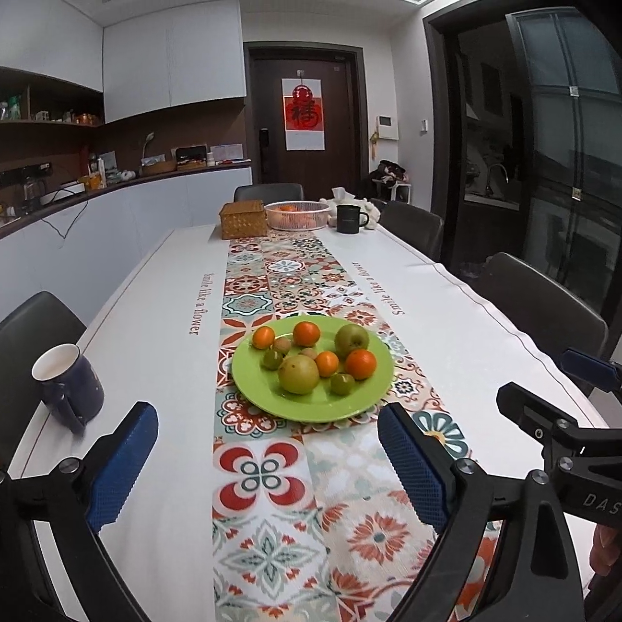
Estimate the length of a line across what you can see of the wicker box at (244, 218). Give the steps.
Real span ~ 15.3 cm
Edge pixels: (221, 221), (265, 217)
Span in the image = sqrt((265 - 221)**2 + (221 - 217)**2) = 44 px
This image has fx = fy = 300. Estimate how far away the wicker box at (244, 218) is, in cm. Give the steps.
Depth = focal length * real span / span in the image = 300 * 15.3 / 44 = 104.3 cm
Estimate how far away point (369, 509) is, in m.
0.230
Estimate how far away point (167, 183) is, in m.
1.827
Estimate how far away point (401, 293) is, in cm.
59.4
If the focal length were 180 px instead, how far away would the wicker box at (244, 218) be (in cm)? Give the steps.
Depth = focal length * real span / span in the image = 180 * 15.3 / 44 = 62.6 cm
